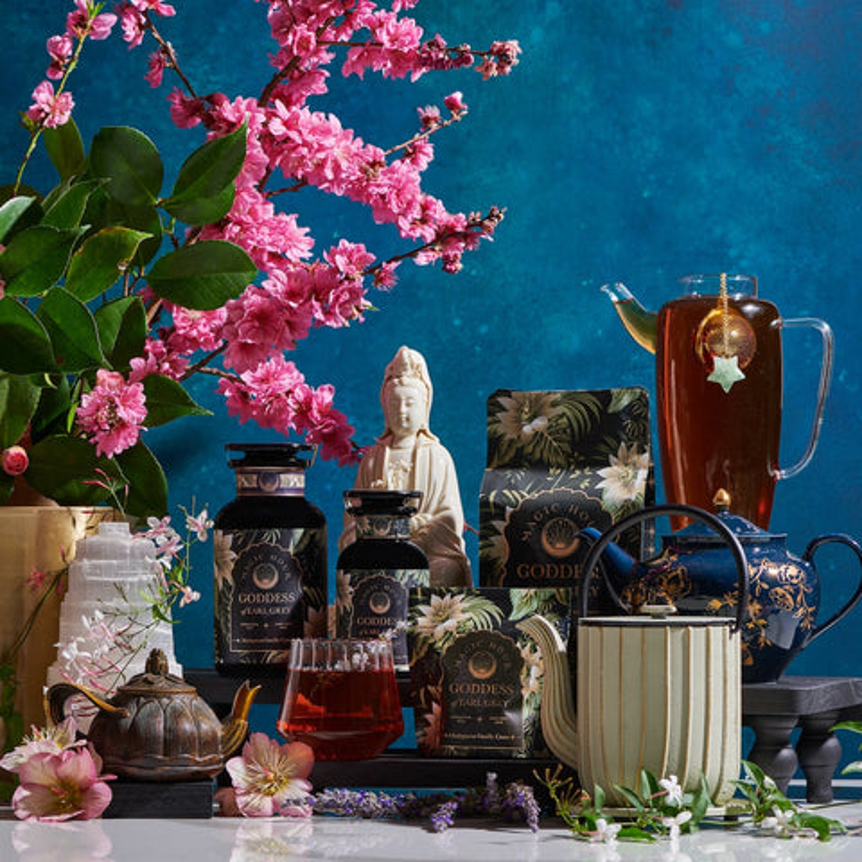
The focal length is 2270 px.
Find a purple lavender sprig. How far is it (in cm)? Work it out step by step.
Pixel: (435, 805)
Edges: (315, 805), (537, 805)
Size in pixels = 537 - 315 = 222 px
True size ≈ 18.1 cm
Depth = focal length · true size / size in pixels = 2270 · 18.1 / 222 = 185.1 cm
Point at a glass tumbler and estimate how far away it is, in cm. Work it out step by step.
Pixel: (342, 697)
Edges: (311, 638), (370, 756)
Size in pixels = √((370 - 311)² + (756 - 638)²) = 132 px
True size ≈ 11.0 cm
Depth = focal length · true size / size in pixels = 2270 · 11.0 / 132 = 189.2 cm
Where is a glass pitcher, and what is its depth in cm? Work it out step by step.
Pixel: (721, 390)
Edges: (699, 275), (746, 518)
Size in pixels = √((746 - 699)² + (518 - 275)²) = 248 px
True size ≈ 22.4 cm
Depth = focal length · true size / size in pixels = 2270 · 22.4 / 248 = 205.0 cm
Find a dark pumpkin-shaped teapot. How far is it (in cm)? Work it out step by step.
Pixel: (158, 726)
Edges: (49, 710), (243, 737)
Size in pixels = √((243 - 49)² + (737 - 710)²) = 196 px
True size ≈ 15.9 cm
Depth = focal length · true size / size in pixels = 2270 · 15.9 / 196 = 184.1 cm
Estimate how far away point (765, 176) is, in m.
2.49
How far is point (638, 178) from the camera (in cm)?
249.0
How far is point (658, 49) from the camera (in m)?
2.50
